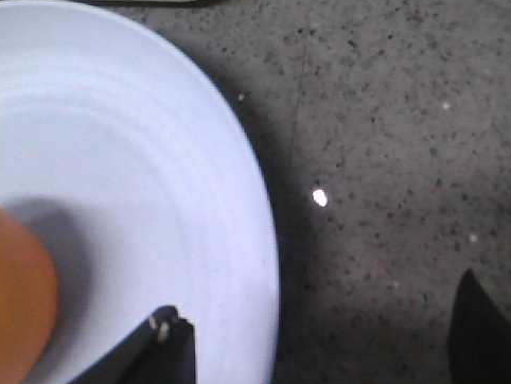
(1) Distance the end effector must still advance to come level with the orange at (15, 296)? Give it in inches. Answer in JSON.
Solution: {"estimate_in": 1.5}
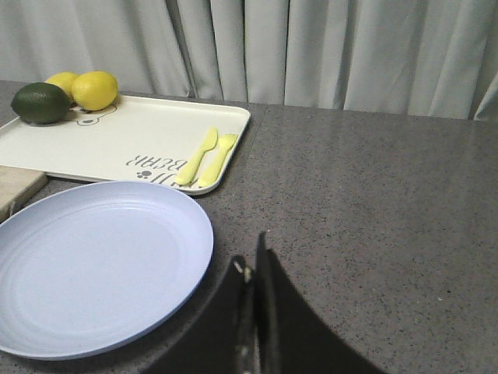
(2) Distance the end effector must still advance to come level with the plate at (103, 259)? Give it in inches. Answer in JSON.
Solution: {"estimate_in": 9.6}
